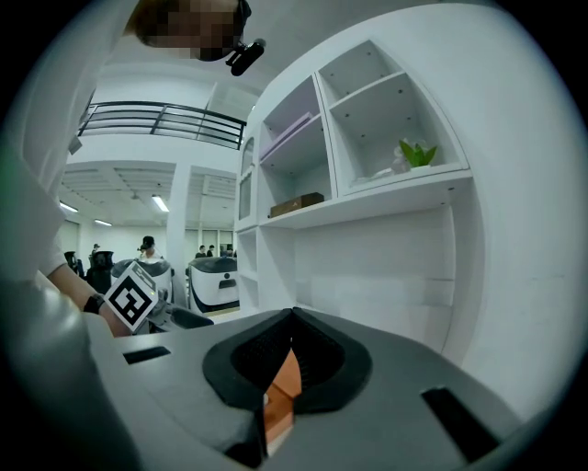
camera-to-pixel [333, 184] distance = 14 inches.
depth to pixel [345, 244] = 24 inches.
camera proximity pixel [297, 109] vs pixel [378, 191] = Pixel [378, 191].
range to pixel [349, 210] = 16 inches.
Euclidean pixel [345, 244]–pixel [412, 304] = 14 inches.
